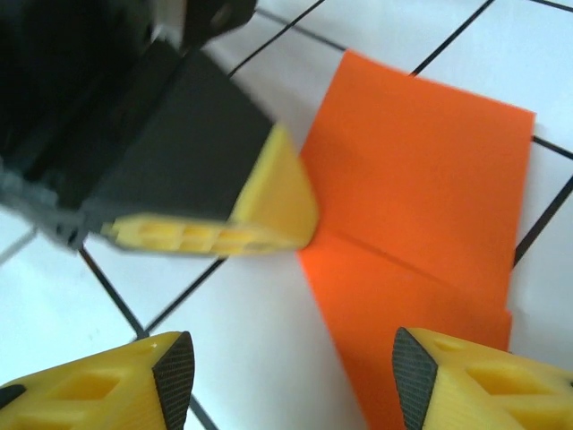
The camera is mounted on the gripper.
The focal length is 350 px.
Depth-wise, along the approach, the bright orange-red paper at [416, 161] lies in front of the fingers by 4 in.
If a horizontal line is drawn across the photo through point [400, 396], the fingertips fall above it.
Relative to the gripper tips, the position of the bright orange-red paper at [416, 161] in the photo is higher.
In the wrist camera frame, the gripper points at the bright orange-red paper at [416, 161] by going up.
